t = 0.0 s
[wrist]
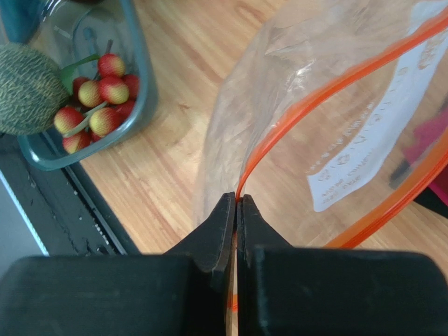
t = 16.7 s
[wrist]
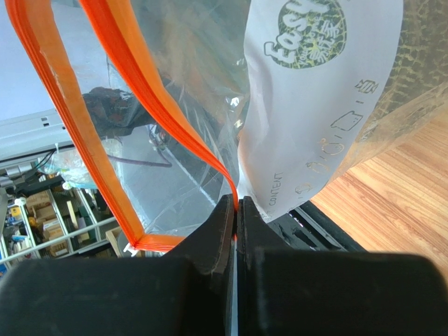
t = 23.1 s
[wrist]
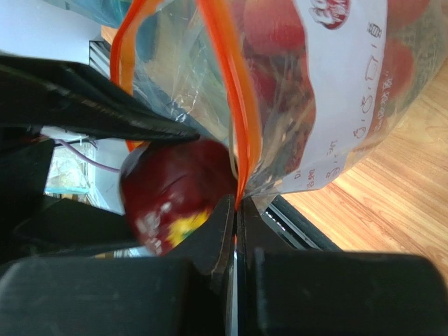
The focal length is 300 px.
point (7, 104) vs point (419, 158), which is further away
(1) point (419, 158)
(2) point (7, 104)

(1)

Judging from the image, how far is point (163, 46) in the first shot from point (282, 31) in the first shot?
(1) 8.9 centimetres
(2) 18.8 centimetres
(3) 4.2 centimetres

(2)

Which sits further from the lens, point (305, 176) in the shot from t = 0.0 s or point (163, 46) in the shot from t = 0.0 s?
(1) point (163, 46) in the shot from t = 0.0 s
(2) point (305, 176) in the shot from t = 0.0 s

(1)

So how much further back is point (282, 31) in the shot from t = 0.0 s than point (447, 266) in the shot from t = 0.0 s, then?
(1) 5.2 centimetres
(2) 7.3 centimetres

(2)

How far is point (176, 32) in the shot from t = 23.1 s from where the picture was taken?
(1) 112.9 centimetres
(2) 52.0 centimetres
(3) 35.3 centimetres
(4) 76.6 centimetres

(2)

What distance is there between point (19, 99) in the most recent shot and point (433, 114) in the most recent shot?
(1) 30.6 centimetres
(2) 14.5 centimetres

(1)

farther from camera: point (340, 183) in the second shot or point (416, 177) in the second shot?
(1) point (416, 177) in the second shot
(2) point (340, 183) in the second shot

(2)

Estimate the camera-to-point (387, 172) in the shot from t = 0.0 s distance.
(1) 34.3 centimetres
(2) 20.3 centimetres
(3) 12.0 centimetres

(1)

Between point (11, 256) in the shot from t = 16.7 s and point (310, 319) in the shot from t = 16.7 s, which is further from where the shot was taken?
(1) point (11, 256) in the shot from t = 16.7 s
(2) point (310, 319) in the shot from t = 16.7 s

(1)

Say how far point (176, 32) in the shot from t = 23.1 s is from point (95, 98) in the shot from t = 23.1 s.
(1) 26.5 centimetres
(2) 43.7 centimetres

(2)

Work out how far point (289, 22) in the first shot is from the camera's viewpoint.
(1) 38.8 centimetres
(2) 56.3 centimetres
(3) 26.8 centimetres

(1)

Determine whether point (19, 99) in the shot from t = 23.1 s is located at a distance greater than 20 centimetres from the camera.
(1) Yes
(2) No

(2)

